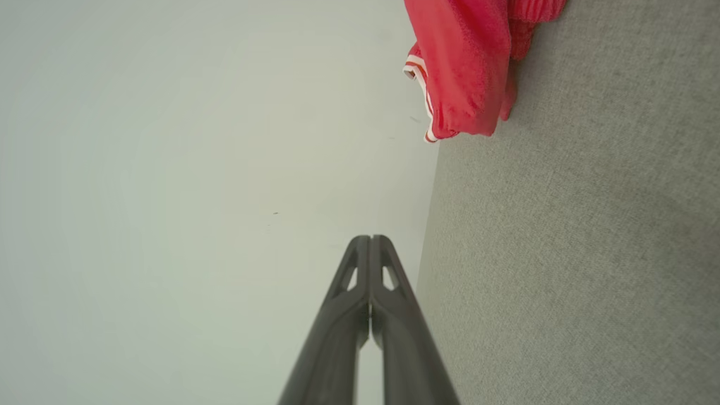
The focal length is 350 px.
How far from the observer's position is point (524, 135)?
20.0 centimetres

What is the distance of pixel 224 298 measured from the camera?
25.34 inches

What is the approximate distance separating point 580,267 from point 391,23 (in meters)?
0.432

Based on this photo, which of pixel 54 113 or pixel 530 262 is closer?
pixel 530 262

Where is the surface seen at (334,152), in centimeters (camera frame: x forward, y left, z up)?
(55.0, 3.9, 7.8)

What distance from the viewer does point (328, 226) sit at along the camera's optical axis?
23.67 inches

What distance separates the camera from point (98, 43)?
0.463 meters

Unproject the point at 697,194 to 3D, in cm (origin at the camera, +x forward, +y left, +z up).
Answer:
(10.5, -11.1, 0.3)

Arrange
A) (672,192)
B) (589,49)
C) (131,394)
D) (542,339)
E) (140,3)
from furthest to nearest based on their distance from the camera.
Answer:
1. (131,394)
2. (140,3)
3. (542,339)
4. (589,49)
5. (672,192)

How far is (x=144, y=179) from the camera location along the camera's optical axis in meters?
0.543

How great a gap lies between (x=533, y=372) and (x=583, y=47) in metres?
0.174

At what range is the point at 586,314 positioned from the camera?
15.3 cm

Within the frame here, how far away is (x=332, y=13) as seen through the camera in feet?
1.557

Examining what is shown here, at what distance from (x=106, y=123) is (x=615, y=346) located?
619mm

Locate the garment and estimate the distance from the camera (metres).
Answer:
[468, 40], 0.169 metres

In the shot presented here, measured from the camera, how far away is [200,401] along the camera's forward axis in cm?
75.0

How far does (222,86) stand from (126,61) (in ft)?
0.405

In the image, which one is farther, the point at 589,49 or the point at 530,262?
the point at 530,262
